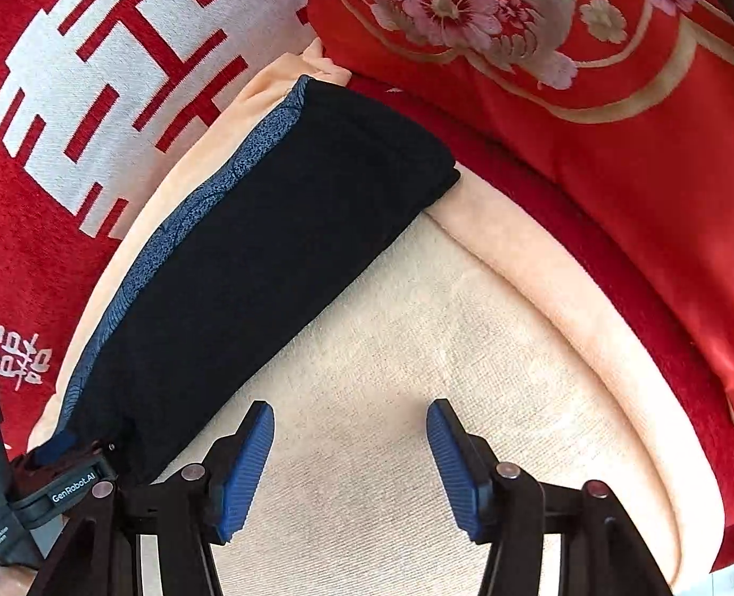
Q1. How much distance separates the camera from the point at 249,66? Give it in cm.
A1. 24.8 centimeters

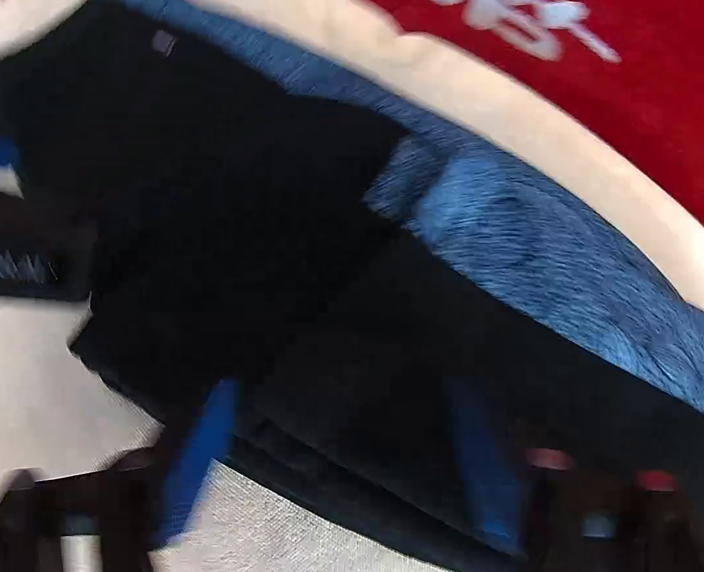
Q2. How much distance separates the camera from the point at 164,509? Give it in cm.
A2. 6.2 centimeters

